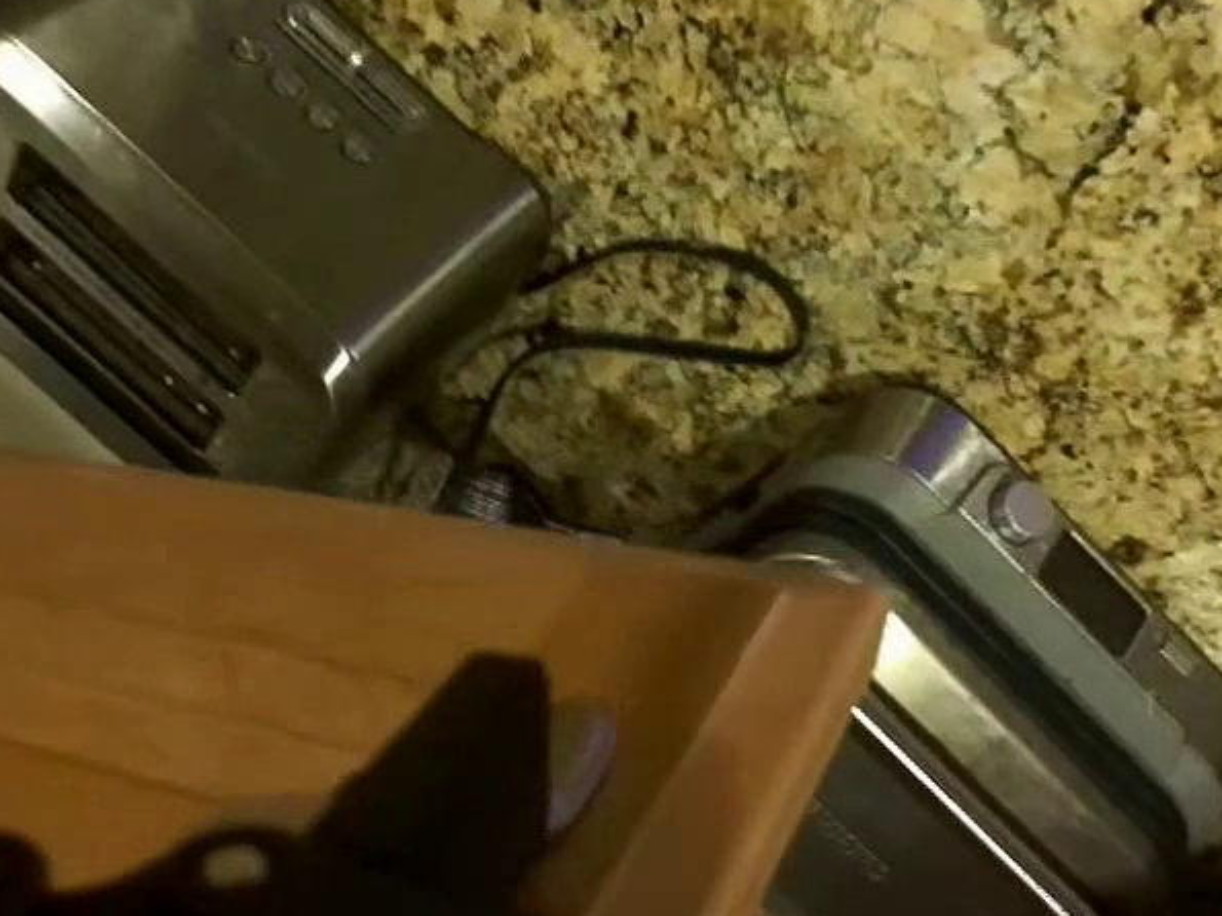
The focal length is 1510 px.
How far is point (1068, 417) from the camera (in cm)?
76.1
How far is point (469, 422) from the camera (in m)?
0.95
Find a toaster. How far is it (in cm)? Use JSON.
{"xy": [218, 224], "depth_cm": 68.4}
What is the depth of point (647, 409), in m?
0.88
